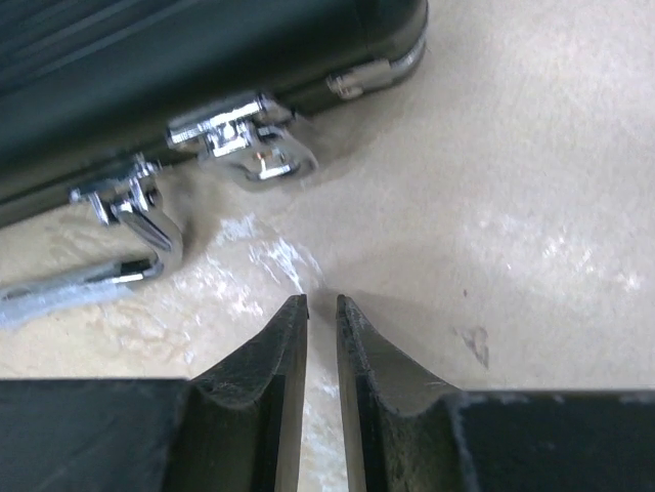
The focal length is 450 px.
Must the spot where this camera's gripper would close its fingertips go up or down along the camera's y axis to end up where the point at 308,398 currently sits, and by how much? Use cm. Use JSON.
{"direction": "down", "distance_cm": 2.8}

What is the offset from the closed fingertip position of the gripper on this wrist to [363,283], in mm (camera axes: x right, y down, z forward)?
(16, -15, 5)

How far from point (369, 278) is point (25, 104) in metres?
0.11

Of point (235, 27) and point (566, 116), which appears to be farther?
point (566, 116)

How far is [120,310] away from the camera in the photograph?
0.17 m

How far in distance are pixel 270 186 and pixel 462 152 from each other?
6.3 cm

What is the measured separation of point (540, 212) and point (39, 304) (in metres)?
0.18

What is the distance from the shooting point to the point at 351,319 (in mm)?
118

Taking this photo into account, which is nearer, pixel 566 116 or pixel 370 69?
pixel 370 69

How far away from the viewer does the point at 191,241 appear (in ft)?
0.54

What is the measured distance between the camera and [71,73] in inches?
3.61

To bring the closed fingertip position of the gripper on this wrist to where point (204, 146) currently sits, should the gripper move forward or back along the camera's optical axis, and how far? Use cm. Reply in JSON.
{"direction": "back", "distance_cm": 3.9}

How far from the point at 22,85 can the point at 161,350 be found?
10.9cm

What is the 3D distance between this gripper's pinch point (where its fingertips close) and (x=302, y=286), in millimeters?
18

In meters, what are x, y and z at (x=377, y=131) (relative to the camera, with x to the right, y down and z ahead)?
(0.016, -0.037, 0.143)

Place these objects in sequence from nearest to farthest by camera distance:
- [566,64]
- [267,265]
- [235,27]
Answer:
[235,27] → [566,64] → [267,265]

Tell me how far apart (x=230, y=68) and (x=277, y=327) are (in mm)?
60

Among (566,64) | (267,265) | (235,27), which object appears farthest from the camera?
(267,265)

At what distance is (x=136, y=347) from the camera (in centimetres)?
17.6

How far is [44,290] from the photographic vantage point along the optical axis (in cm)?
16.7

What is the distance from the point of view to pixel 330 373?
0.527ft

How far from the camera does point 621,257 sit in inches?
5.32

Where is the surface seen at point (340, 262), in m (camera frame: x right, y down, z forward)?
(0.004, 0.006, 0.153)

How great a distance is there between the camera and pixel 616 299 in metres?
0.14

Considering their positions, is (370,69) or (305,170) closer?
(370,69)

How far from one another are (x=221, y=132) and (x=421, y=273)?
8.0 centimetres

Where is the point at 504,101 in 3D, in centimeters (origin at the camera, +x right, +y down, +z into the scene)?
(5.3, -4.3, 13.5)
